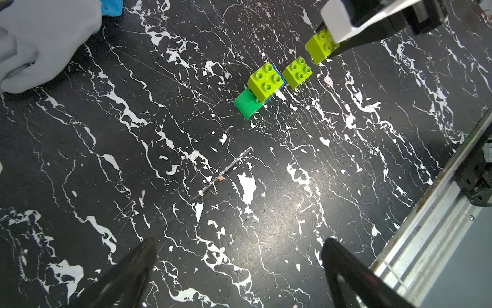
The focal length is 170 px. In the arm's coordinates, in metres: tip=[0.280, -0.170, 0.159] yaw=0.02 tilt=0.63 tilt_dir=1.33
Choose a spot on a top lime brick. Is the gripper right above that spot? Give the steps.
Top lime brick: at (265, 81)
Spot straight below the gripper: (221, 206)
Offset right in the image: about 0.048 m
Offset up in the image: about 0.143 m
Image right, in the arm's axes = (cos(yaw), sin(yaw)) = (cos(0.02), sin(0.02)) = (1.000, 0.020)
Image up, in the arm's axes = (-sin(yaw), cos(yaw)) = (-0.020, 1.000)
Move = offset right * image right + offset up * image up = 0.048 * (1.000, 0.020) + 0.143 * (-0.020, 1.000) = (0.045, 0.144) m
Goal = tip + move = (0.280, -0.170) + (0.045, 0.144) = (0.325, -0.026) m
Distance to move = sqrt(0.045^2 + 0.144^2) = 0.151 m
Lined up (within 0.02 m)? 0.151 >= 0.02, so no
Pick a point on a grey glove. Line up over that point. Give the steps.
Grey glove: at (45, 28)
Spot straight below the gripper: (221, 206)
Offset right in the image: about -0.208 m
Offset up in the image: about 0.199 m
Image right, in the arm's axes = (cos(yaw), sin(yaw)) = (cos(0.02), sin(0.02)) = (1.000, 0.020)
Image up, in the arm's axes = (-sin(yaw), cos(yaw)) = (-0.020, 1.000)
Move = offset right * image right + offset up * image up = -0.208 * (1.000, 0.020) + 0.199 * (-0.020, 1.000) = (-0.212, 0.195) m
Goal = tip + move = (0.280, -0.170) + (-0.212, 0.195) = (0.068, 0.025) m
Distance to move = sqrt((-0.212)^2 + 0.195^2) = 0.288 m
Lined up to begin with (within 0.02 m)? 0.288 >= 0.02, so no
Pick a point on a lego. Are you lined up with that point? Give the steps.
Lego: at (296, 73)
Spot straight below the gripper: (221, 206)
Offset right in the image: about 0.098 m
Offset up in the image: about 0.169 m
Image right, in the arm's axes = (cos(yaw), sin(yaw)) = (cos(0.02), sin(0.02)) = (1.000, 0.020)
Image up, in the arm's axes = (-sin(yaw), cos(yaw)) = (-0.020, 1.000)
Move = offset right * image right + offset up * image up = 0.098 * (1.000, 0.020) + 0.169 * (-0.020, 1.000) = (0.095, 0.171) m
Goal = tip + move = (0.280, -0.170) + (0.095, 0.171) = (0.375, 0.001) m
Distance to move = sqrt(0.095^2 + 0.171^2) = 0.196 m
Lined up (within 0.02 m)? 0.196 >= 0.02, so no
